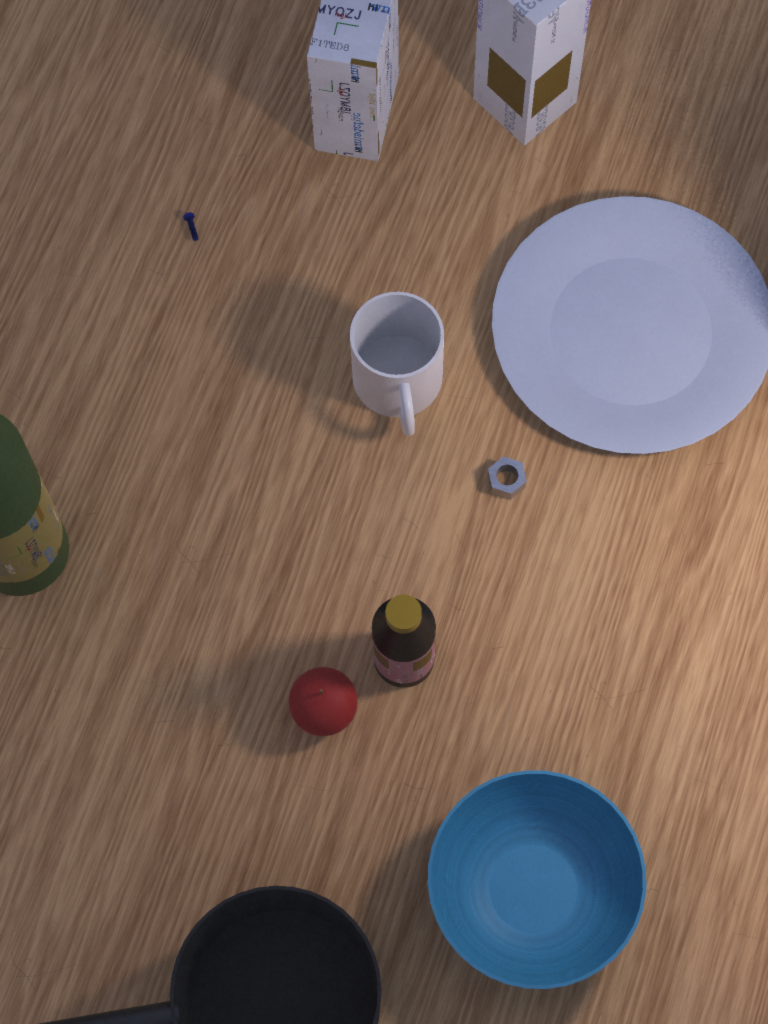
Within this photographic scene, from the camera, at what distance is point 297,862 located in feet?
5.961

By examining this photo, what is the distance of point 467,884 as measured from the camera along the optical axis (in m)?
1.797

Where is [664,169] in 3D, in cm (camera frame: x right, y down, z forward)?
(27.2, -33.2, 203.8)

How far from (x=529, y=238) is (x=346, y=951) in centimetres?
68.5

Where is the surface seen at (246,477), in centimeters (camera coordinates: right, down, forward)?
(-12.7, -3.2, 193.6)

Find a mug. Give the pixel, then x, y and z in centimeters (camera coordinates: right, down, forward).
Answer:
(397, 350), at (1.3, -15.1, 197.3)

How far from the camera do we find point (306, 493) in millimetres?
1930

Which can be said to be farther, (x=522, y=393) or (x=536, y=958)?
(x=522, y=393)

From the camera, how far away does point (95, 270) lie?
6.591 feet

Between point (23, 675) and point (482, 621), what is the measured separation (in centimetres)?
41.3

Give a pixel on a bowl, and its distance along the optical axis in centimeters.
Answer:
(537, 879), 180.5 centimeters

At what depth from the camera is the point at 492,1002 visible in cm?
177.5

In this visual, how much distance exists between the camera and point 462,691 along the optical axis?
1.866 m

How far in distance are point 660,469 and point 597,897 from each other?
400 millimetres

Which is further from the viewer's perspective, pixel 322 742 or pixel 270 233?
pixel 270 233

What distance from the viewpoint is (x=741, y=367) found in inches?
76.80

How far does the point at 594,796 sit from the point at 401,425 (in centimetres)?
39.8

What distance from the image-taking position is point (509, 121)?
2036 millimetres
